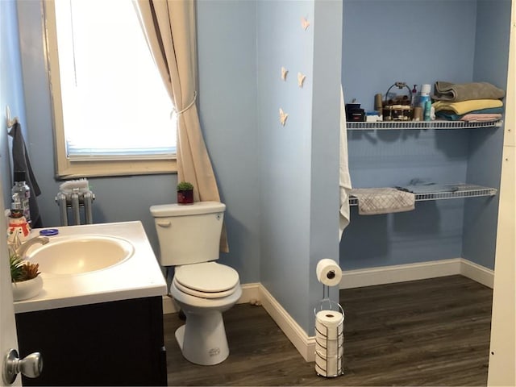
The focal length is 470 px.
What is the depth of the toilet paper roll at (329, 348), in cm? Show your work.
Opposite edges: (315, 349), (343, 349)
Physical size ≈ 14.7 cm
Size in pixels = 343 - 315 = 28 px
Distance = focal length * physical size / size in pixels = 470 * 14.7 / 28 = 246.8 cm
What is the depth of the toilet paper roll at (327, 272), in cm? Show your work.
Opposite edges: (329, 258), (329, 286)
Physical size ≈ 14.7 cm
Size in pixels = 286 - 258 = 28 px
Distance = focal length * physical size / size in pixels = 470 * 14.7 / 28 = 246.8 cm
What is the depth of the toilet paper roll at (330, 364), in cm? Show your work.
Opposite edges: (314, 365), (342, 365)
Physical size ≈ 14.4 cm
Size in pixels = 342 - 314 = 28 px
Distance = focal length * physical size / size in pixels = 470 * 14.4 / 28 = 241.7 cm
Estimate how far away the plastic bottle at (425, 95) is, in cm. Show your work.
Opposite edges: (426, 83), (424, 108)
Physical size ≈ 18.0 cm
Size in pixels = sqrt((426 - 424)^2 + (108 - 83)^2) = 25 px
Distance = focal length * physical size / size in pixels = 470 * 18.0 / 25 = 338.4 cm
